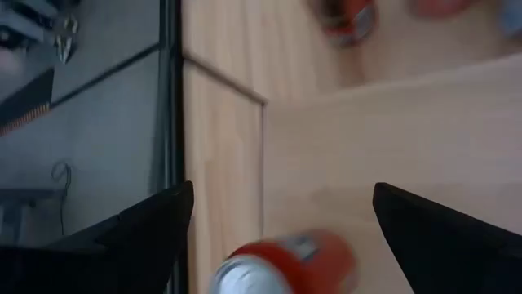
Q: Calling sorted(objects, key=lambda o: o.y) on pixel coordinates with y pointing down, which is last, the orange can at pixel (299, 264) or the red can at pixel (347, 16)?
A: the orange can
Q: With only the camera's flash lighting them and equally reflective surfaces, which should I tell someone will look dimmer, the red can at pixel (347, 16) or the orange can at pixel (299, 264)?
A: the red can
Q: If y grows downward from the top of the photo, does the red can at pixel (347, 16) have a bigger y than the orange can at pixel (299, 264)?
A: no
